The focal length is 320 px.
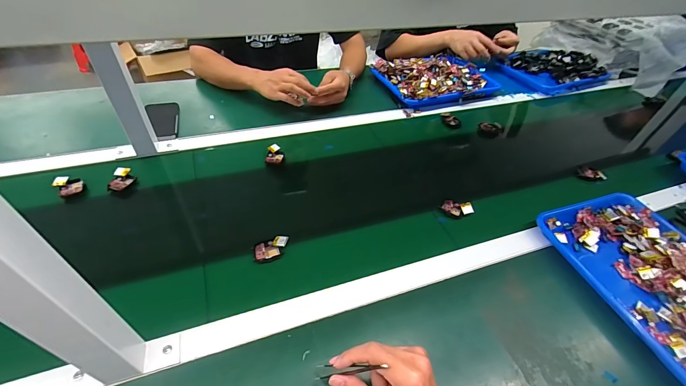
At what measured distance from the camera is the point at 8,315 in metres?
0.244

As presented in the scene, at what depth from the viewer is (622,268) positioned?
52.8cm

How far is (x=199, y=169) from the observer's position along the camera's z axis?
2.121 feet

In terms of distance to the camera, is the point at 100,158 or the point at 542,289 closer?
the point at 542,289

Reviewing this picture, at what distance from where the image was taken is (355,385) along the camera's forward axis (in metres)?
0.337

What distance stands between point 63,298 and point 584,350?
0.605m

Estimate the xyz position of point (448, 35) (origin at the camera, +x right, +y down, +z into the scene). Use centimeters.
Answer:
(33.1, -49.4, 99.5)

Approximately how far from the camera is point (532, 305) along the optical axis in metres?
0.478

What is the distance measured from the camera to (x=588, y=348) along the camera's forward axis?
0.438 meters

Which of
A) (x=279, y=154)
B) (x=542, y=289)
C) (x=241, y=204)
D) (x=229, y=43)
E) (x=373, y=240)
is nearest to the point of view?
(x=542, y=289)

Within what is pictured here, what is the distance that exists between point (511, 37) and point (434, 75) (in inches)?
13.15

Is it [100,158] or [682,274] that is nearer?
[682,274]

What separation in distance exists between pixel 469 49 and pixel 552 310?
81.1 cm

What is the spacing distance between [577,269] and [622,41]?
936mm

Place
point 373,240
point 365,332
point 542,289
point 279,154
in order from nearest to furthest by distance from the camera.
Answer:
point 365,332, point 542,289, point 373,240, point 279,154

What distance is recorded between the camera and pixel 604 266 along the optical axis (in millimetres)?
537

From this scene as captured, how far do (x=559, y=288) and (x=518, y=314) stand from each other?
0.330ft

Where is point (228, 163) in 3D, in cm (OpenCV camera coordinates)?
(-24.6, -6.2, 67.8)

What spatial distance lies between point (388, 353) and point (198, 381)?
231 mm

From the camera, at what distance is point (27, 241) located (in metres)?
0.235

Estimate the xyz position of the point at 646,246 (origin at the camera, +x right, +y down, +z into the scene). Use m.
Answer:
(0.521, 0.092, 0.545)

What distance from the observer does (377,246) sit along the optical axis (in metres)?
0.600

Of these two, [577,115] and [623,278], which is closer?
[623,278]
